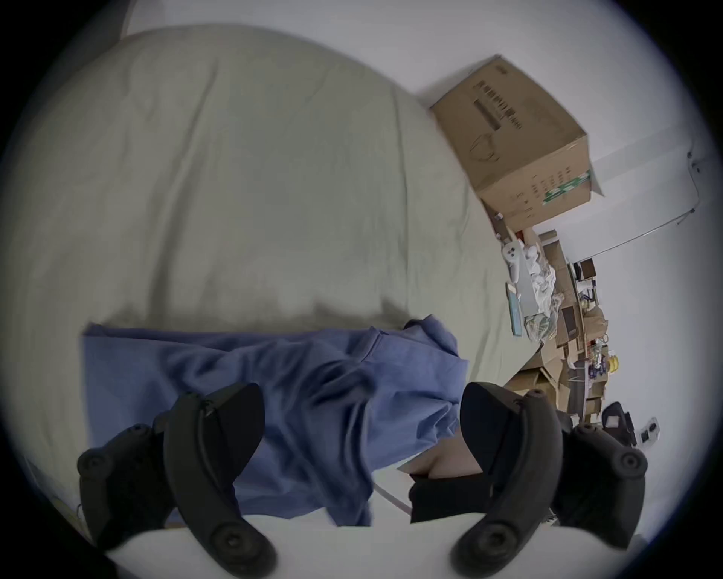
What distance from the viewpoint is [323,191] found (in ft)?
0.792

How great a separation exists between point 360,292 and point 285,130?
24.5 cm

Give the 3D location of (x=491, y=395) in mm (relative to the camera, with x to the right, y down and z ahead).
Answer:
(52, 41, 68)

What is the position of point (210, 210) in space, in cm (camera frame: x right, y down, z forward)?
(-14.1, -7.5, 15.9)

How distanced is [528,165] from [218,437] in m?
0.873

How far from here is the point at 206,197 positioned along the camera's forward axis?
0.158m

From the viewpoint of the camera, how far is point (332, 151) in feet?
0.884

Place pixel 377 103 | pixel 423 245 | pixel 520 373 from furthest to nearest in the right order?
pixel 520 373, pixel 377 103, pixel 423 245

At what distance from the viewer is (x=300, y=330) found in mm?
187

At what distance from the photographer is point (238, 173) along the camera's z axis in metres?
0.181

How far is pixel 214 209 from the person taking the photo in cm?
16.1

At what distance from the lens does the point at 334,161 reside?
0.266 m

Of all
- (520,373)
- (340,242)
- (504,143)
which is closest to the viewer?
(340,242)

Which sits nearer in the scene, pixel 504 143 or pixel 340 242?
pixel 340 242

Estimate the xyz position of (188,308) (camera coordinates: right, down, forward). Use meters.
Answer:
(-0.138, 0.014, 0.134)

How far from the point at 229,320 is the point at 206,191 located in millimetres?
128

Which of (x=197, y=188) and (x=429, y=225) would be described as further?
(x=429, y=225)

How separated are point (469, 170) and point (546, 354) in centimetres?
112.1

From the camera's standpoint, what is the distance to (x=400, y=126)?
1.460 feet

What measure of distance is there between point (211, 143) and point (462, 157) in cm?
85.4

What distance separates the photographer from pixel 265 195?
0.196 m

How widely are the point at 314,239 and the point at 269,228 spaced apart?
0.050 m

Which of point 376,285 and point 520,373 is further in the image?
point 520,373
